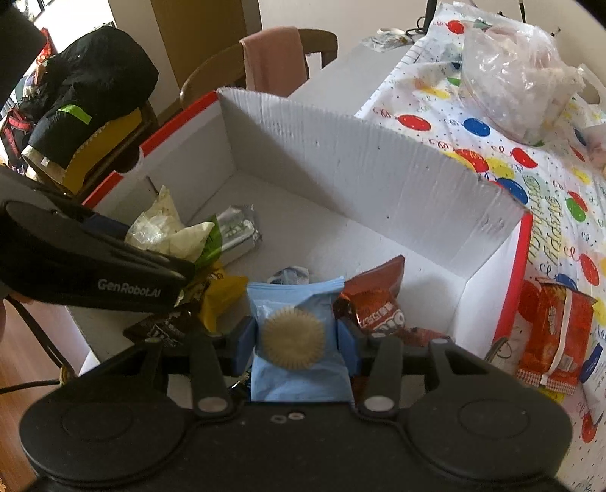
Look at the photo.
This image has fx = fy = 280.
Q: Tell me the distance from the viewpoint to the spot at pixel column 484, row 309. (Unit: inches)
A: ~5.4 inches
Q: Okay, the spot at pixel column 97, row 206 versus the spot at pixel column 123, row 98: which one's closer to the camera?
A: the spot at pixel column 97, row 206
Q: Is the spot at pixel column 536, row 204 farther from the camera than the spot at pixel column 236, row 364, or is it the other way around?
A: the spot at pixel column 536, row 204
